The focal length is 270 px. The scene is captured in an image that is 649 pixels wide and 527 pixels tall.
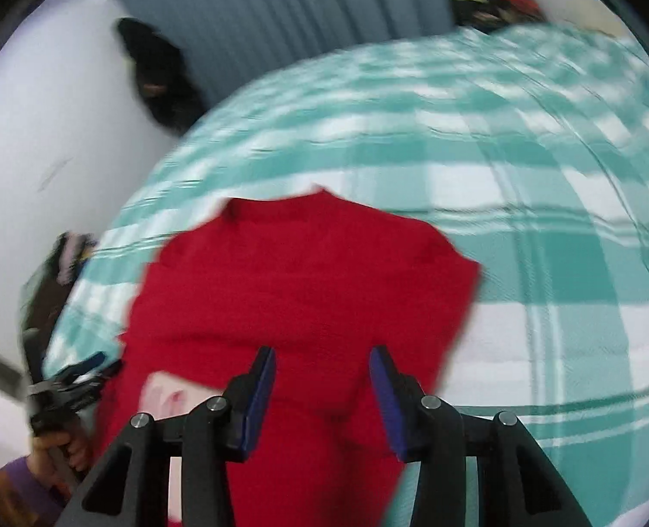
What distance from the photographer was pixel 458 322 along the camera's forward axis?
0.16 m

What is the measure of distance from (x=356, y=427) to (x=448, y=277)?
4.66 inches

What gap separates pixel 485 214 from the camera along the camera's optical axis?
0.20 m

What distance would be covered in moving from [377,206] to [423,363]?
15.8cm

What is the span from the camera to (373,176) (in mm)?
286

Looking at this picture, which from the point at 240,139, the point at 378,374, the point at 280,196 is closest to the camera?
the point at 378,374

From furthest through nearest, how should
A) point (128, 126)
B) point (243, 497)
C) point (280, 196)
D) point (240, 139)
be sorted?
point (128, 126), point (240, 139), point (280, 196), point (243, 497)

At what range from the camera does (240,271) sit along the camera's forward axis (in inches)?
10.26

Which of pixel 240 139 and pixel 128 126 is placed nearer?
pixel 240 139

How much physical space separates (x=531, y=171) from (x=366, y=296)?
232 millimetres

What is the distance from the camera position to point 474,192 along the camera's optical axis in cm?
22.5

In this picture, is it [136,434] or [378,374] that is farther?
[378,374]

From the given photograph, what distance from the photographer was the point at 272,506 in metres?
0.11

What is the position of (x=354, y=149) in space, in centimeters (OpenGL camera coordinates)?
(4.0, 15.5, -33.7)

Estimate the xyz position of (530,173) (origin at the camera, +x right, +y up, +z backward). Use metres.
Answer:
(0.222, 0.103, -0.212)

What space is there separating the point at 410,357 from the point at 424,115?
14.44 inches

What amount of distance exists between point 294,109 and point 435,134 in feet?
1.17

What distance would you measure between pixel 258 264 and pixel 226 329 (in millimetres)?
77

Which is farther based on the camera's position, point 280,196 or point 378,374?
point 280,196

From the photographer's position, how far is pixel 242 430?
63mm

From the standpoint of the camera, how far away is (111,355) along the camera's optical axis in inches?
10.75

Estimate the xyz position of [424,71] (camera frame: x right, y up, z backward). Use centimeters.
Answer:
(24.6, 48.3, -50.2)

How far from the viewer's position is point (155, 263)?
32.4 cm
